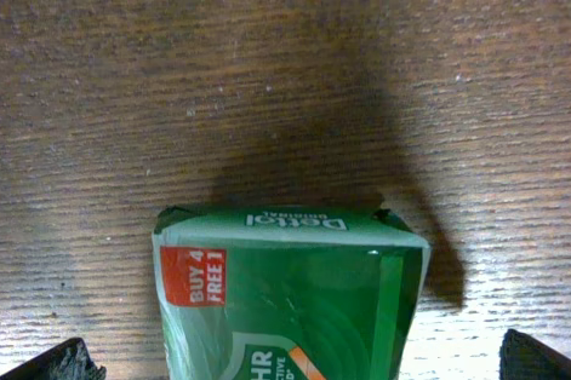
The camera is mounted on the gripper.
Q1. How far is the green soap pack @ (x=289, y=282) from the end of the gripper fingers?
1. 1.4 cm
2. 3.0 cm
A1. 2.

